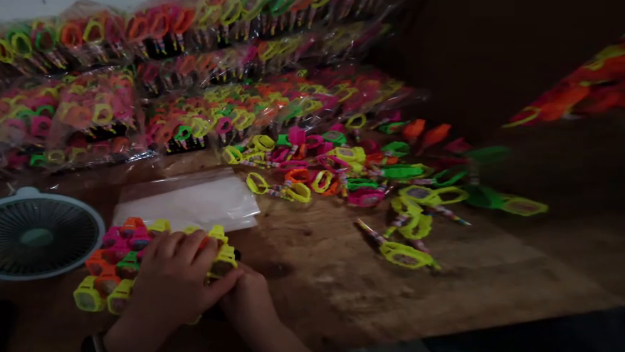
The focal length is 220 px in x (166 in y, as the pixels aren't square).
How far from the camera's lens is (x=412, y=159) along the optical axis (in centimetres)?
59.3

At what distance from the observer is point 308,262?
37.3 centimetres

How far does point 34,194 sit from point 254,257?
14.64 inches

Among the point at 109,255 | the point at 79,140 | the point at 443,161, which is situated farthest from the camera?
the point at 443,161

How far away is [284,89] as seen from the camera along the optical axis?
57.2cm

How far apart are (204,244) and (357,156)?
0.39 metres

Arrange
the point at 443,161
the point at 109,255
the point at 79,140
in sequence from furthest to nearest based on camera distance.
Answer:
the point at 443,161 > the point at 79,140 > the point at 109,255

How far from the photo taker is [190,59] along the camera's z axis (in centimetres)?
47.6

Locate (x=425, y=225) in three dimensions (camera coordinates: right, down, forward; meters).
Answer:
(0.162, 0.105, 0.452)

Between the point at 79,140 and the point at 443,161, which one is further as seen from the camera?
the point at 443,161

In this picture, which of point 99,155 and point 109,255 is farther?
point 99,155

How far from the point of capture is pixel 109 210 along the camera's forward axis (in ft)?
1.17

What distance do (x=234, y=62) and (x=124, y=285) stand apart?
0.65 metres

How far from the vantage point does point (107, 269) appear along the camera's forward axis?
20.1cm

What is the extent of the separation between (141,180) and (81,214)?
0.17 m

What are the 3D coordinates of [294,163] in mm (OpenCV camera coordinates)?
(-37, -36, 504)

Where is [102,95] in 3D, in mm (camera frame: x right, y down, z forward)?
(-364, -202, 298)

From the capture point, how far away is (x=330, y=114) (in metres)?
0.61

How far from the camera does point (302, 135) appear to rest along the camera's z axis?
1.729 ft

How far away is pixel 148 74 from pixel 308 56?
16.72 inches

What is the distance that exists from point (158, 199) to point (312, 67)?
619 millimetres

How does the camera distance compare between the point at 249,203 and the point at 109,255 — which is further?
the point at 249,203

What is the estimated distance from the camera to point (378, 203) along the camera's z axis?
0.48 m
